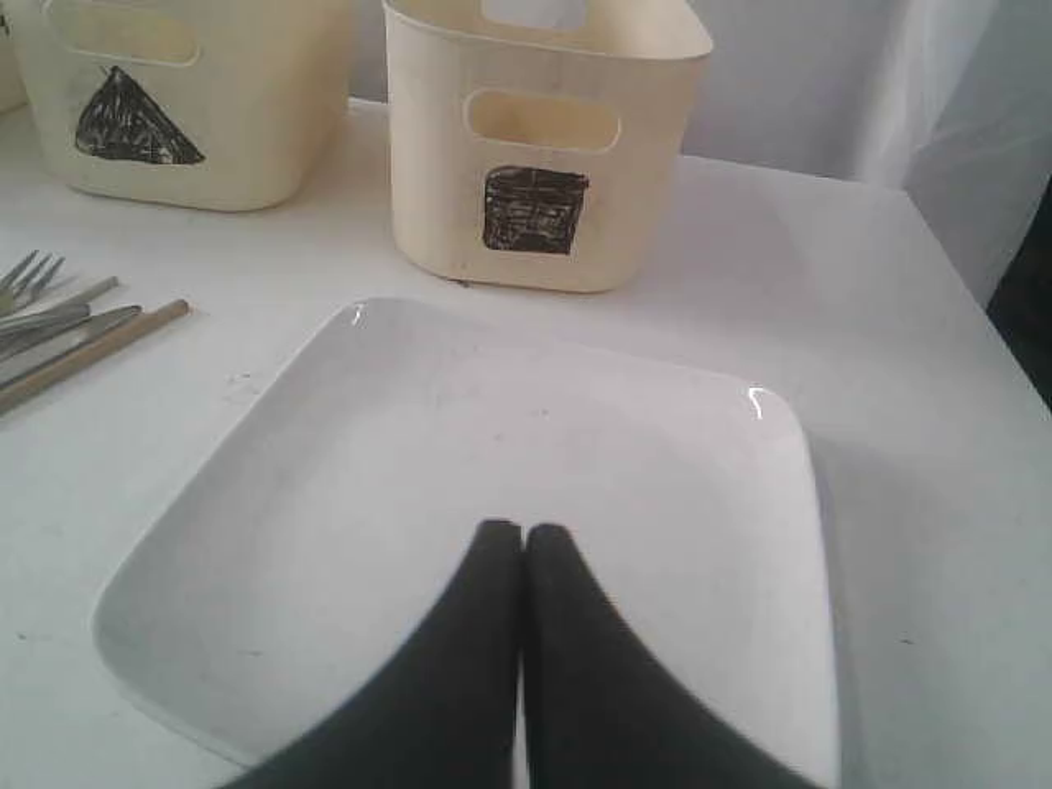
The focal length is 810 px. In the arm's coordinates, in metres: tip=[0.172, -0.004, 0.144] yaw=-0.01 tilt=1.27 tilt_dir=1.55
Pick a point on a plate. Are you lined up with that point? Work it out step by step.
Plate: at (495, 446)
Going straight down, the gripper lands: below the picture
Gap right in the picture: about -0.003 m
Gap up in the picture: about 0.196 m
Picture right, in the arm's axes = (cos(yaw), sin(yaw)) = (cos(-0.01), sin(-0.01)) = (1.000, -0.010)
Picture up, in the arm's axes = (-sin(yaw), cos(yaw)) = (0.010, 1.000)
Move = gap right * picture right + gap up * picture up = -0.003 * (1.000, -0.010) + 0.196 * (0.010, 1.000) = (-0.001, 0.196) m
Goal = tip + move = (0.172, -0.004) + (-0.001, 0.196) = (0.171, 0.192) m
Distance to move = sqrt((-0.001)^2 + 0.196^2) = 0.196 m
Lined up (within 0.02 m)? 0.196 >= 0.02, so no
